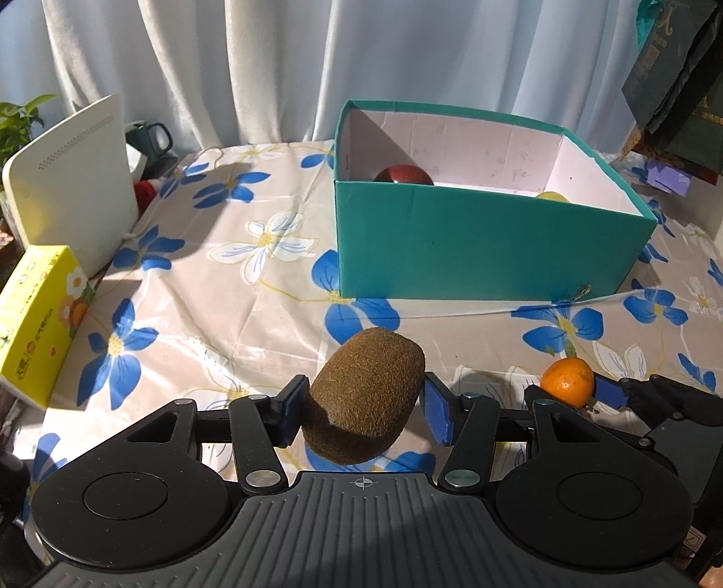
Tell me the distance between the camera and the surface at (394,403). I need it in mm.

~123mm

Is the surface at (112,372) farther from the camera than the surface at (504,82)? Reply YES or NO.

NO

The surface at (534,141) vs the surface at (148,367), which is nearer the lens?

the surface at (148,367)

How far is the surface at (504,82) away from the surface at (112,372) (mm)?

~669mm

Could you work out the distance between the surface at (148,367) and the surface at (422,246) (mm)?

~237mm

Checking: how far is the surface at (422,246) from my camera right now (mm)?

~239mm

distance camera the surface at (92,229)
I need it in mm.

~292mm

So how far is the surface at (92,229) from the surface at (394,403) (mm)?

~382mm

